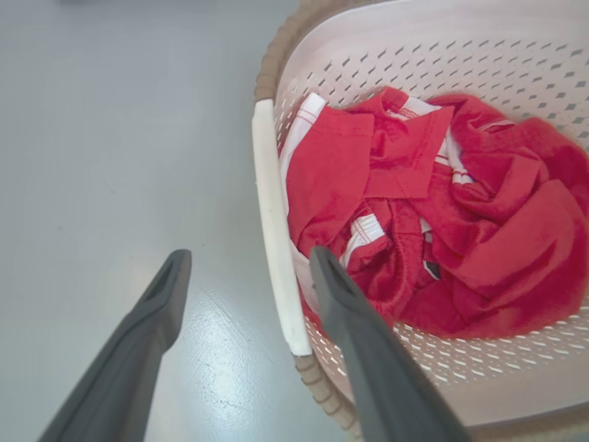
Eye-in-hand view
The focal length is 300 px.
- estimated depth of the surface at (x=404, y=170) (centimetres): 24
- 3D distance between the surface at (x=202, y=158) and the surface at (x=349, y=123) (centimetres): 12
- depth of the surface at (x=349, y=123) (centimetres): 22
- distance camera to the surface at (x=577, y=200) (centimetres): 25
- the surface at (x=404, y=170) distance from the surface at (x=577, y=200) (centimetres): 14
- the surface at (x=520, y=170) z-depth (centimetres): 24
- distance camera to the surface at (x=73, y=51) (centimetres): 22
